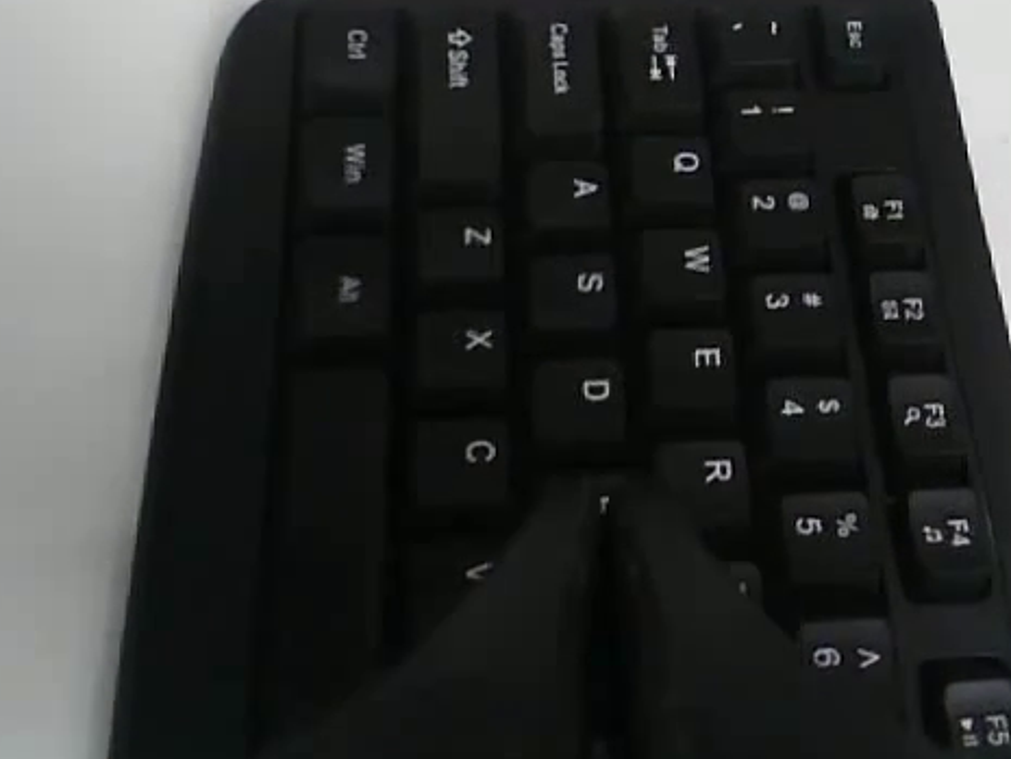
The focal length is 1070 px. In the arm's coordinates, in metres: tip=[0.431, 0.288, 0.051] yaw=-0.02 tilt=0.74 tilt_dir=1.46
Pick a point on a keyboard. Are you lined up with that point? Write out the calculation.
Keyboard: at (516, 242)
Where the gripper would land if lowered vertically: (559, 648)
Error right in the picture ≈ -0.010 m
Error up in the picture ≈ 0.066 m
Picture right, in the arm's axes = (cos(yaw), sin(yaw)) = (cos(-0.02), sin(-0.02)) = (1.000, -0.020)
Picture up, in the arm's axes = (-sin(yaw), cos(yaw)) = (0.020, 1.000)
Move = error right × picture right + error up × picture up = -0.010 × (1.000, -0.020) + 0.066 × (0.020, 1.000) = (-0.009, 0.066) m
Target = tip + move = (0.431, 0.288) + (-0.009, 0.066) = (0.422, 0.354) m
Distance to move = √((-0.009)² + 0.066²) = 0.067 m
Lined up (within 0.02 m)? 0.067 ≥ 0.02, so no
